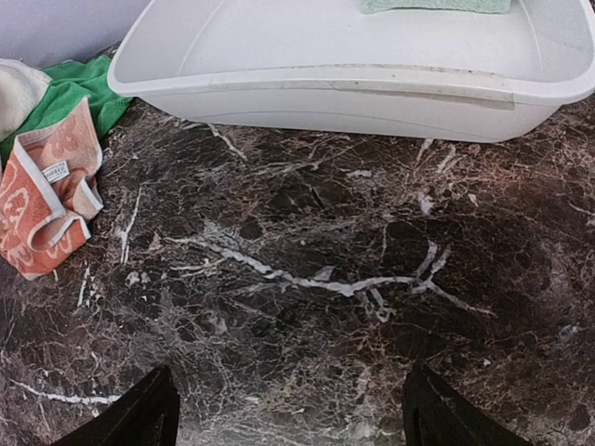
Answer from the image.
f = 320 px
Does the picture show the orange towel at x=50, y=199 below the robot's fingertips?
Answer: No
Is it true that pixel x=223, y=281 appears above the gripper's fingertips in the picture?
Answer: Yes
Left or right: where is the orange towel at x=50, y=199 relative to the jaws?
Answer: Left
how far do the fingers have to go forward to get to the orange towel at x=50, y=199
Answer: 0.175 meters
